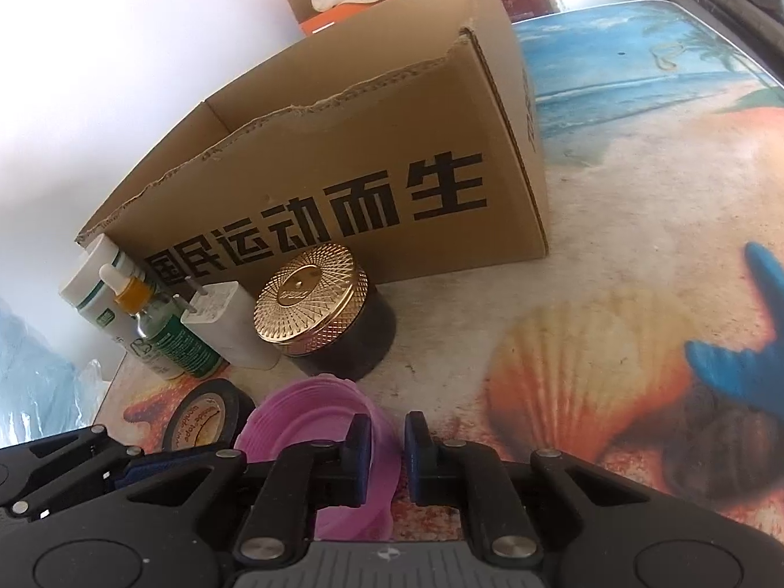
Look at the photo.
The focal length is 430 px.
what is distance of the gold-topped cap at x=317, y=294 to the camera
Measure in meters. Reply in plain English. I'd say 0.180 m.
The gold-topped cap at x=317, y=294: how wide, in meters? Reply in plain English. Just about 0.051 m.
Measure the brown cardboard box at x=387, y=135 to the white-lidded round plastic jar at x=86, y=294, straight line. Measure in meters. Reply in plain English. 0.205 m or so.
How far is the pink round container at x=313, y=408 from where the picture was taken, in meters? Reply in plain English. I'd estimate 0.165 m.
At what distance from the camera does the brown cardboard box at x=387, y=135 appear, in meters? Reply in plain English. Its depth is about 0.151 m.
